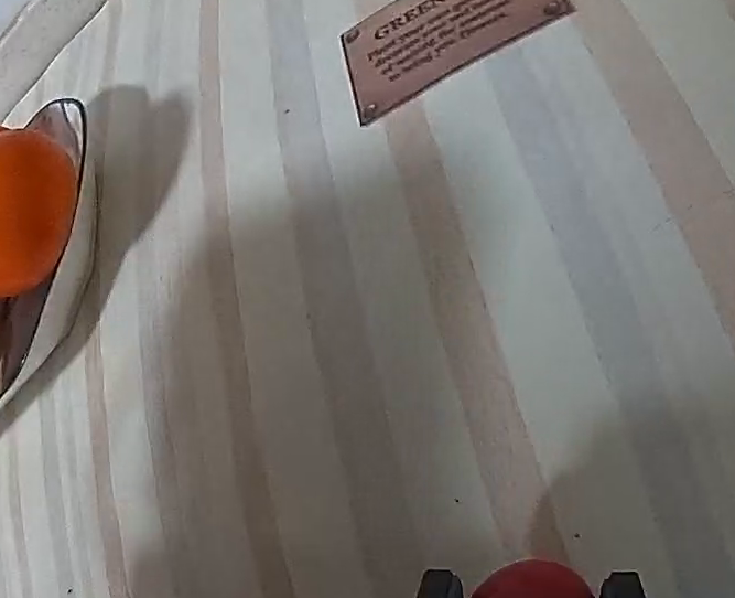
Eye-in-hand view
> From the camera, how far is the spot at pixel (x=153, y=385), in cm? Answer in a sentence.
The z-distance from the camera to the spot at pixel (x=153, y=385) is 23.6 cm.
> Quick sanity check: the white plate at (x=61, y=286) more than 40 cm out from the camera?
Nope.
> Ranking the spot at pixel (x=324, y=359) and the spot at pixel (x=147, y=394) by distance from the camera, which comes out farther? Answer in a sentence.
Out of the spot at pixel (x=324, y=359) and the spot at pixel (x=147, y=394), the one further from the camera is the spot at pixel (x=147, y=394).
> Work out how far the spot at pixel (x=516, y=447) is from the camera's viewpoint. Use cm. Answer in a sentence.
The depth of the spot at pixel (x=516, y=447) is 14.9 cm.
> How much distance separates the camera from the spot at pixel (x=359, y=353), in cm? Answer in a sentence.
Judging by eye, the spot at pixel (x=359, y=353) is 18.3 cm from the camera.
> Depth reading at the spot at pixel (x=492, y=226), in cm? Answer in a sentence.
From the viewpoint of this photo, the spot at pixel (x=492, y=226) is 17.1 cm away.
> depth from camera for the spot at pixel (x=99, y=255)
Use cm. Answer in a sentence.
From the viewpoint of this photo, the spot at pixel (x=99, y=255) is 28.7 cm away.
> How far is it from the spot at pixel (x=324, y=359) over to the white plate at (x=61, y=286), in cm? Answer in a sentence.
The real-world distance between the spot at pixel (x=324, y=359) and the white plate at (x=61, y=286) is approximately 13.0 cm.
